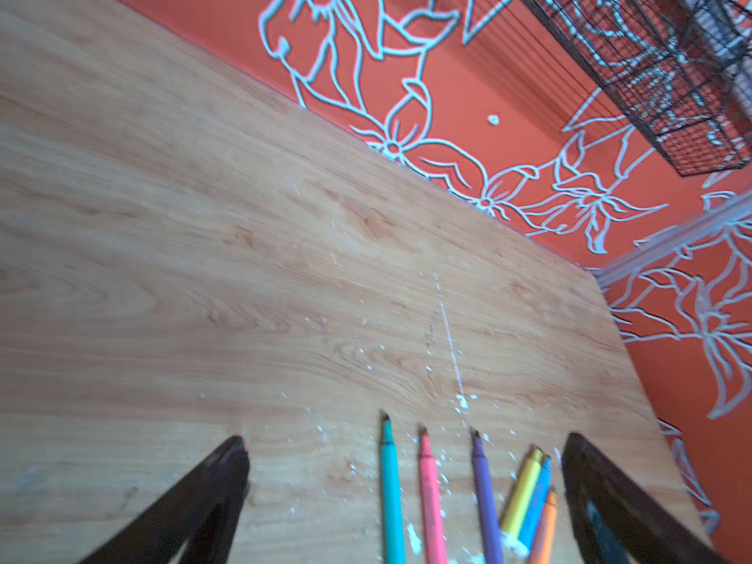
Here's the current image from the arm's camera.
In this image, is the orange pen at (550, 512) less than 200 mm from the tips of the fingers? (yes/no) No.
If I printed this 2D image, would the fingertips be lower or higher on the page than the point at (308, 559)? In the 2D image, the fingertips appear higher than the point at (308, 559).
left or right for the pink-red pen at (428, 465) Right, judging by the image.
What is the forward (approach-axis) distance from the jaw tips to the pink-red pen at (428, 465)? 130 mm.
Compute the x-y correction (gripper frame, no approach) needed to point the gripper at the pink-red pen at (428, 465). Shift 29 mm to the right and 201 mm down.
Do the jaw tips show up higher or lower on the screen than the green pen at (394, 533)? In the camera image, the jaw tips appear higher than the green pen at (394, 533).
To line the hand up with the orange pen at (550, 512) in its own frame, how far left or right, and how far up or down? Aligning the claw with the orange pen at (550, 512) in the gripper frame takes 170 mm to the right and 295 mm down.
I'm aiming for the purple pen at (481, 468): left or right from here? The answer is right.
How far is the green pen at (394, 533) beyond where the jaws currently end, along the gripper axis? That'd be 79 mm.
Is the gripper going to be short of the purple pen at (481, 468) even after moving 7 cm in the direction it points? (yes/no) Yes.
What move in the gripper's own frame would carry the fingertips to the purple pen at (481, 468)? The hand-frame displacement from the fingertips to the purple pen at (481, 468) is 89 mm to the right, 236 mm down and 149 mm forward.
